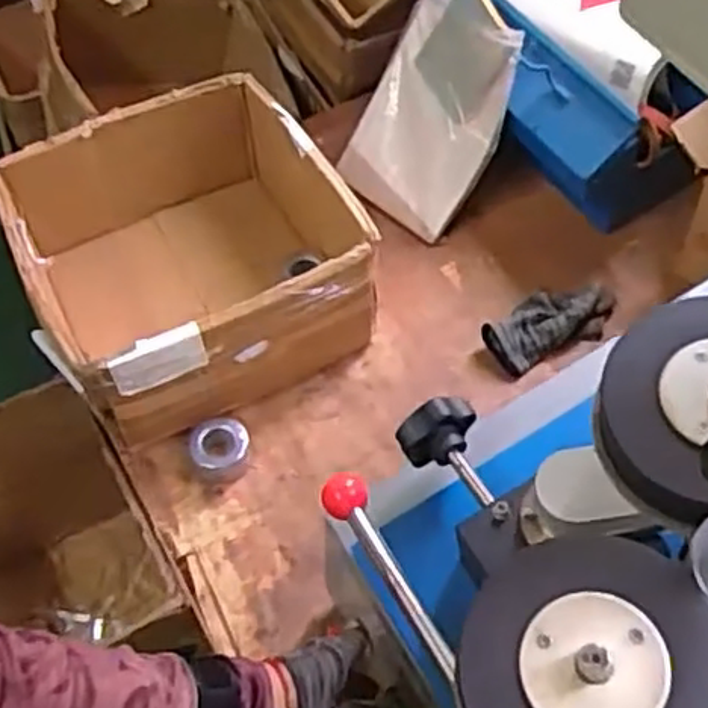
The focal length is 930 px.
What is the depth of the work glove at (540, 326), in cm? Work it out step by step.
Opposite edges: (490, 354), (612, 293)
Physical size ≈ 15.7 cm
Size in the image = √((612 - 490)² + (354 - 293)²) = 136 px
Distance from the camera = focal length · physical size / size in the image = 930 · 15.7 / 136 = 107.4 cm
